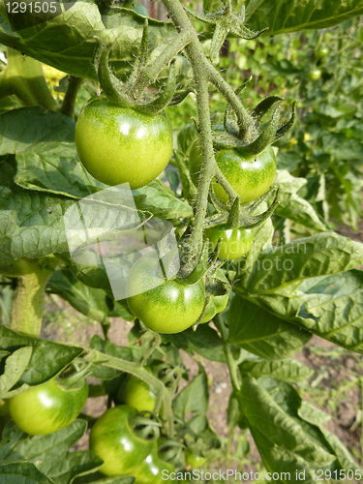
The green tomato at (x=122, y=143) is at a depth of 218 millimeters.
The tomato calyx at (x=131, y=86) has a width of 41 millimeters.
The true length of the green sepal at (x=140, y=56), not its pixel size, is 32 millimeters.
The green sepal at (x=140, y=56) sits 214 millimeters from the camera.
